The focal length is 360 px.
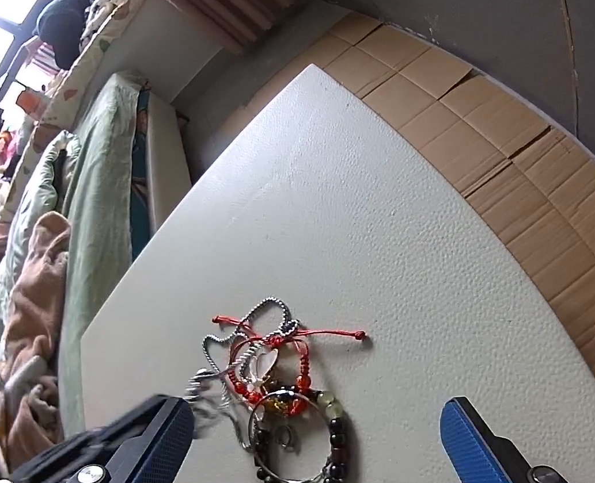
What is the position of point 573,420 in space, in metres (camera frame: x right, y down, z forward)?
(0.098, 0.058, 0.085)

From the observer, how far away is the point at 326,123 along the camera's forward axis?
23.2cm

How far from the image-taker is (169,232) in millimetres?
324

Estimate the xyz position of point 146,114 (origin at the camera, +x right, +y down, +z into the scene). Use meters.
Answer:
(-0.567, -0.503, 1.210)

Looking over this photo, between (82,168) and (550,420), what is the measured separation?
1090 mm

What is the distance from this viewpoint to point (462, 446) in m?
0.08

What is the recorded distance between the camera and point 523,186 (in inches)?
21.32

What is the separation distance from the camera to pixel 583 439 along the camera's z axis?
0.08 metres

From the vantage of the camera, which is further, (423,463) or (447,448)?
(423,463)

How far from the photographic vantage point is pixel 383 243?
170mm

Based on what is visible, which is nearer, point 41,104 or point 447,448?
point 447,448

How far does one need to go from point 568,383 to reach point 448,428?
50 millimetres

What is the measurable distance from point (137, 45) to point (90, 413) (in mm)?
1597

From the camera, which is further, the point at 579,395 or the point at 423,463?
the point at 423,463

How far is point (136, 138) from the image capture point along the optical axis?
1020mm

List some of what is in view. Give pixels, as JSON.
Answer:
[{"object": "silver chain", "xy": [214, 373]}, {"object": "beaded bracelet", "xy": [308, 458]}]

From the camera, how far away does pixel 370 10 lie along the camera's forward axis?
0.99 meters

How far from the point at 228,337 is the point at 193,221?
0.406ft
